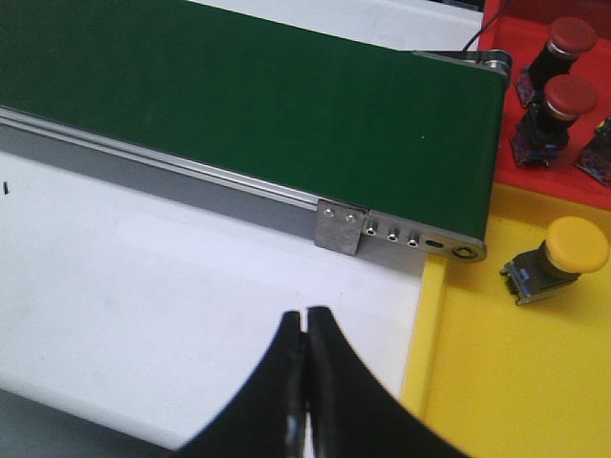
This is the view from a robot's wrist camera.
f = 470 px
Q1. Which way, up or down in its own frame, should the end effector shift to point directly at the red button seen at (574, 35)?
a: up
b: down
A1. a: up

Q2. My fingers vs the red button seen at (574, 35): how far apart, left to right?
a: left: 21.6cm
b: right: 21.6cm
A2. b: right: 21.6cm

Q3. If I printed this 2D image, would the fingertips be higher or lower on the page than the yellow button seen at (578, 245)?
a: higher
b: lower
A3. b: lower

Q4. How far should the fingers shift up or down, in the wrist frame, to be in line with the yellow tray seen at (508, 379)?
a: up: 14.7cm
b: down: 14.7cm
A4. b: down: 14.7cm

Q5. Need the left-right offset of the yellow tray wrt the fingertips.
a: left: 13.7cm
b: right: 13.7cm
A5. b: right: 13.7cm

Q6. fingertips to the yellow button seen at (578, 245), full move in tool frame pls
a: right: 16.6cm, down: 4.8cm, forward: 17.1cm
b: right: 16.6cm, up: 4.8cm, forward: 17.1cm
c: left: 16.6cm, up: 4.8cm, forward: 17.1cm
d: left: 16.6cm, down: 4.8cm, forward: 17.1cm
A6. a: right: 16.6cm, down: 4.8cm, forward: 17.1cm

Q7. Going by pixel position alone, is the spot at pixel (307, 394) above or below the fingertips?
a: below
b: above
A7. a: below

